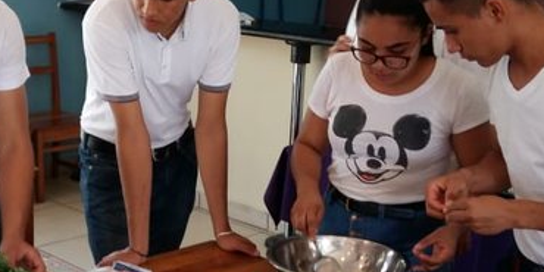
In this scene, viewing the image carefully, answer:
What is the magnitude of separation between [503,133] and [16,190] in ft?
3.57

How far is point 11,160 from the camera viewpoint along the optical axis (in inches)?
78.5

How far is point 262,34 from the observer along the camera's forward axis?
157 inches

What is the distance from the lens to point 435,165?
2.04 meters

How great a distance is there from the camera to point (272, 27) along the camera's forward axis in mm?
4238

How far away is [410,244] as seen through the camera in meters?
2.04

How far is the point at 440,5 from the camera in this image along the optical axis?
1.72 m

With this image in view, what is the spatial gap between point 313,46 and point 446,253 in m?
2.22

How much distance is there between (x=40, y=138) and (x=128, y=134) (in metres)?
2.69

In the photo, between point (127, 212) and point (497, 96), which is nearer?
point (497, 96)

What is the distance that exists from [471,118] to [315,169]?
40 centimetres

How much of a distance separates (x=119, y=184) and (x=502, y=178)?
1.01 metres

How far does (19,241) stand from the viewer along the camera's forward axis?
6.30 ft

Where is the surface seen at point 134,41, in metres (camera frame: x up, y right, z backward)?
(0.24, -0.35, -2.21)

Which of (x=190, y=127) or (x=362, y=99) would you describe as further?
(x=190, y=127)

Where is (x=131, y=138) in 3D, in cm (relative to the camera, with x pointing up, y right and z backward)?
(-1, -35, -215)

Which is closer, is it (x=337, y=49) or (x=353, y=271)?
(x=353, y=271)

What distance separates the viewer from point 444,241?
72.6 inches

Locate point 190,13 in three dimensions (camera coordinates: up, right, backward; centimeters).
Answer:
(32, -21, -226)

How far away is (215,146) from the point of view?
230cm

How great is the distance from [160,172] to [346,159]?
1.83 ft
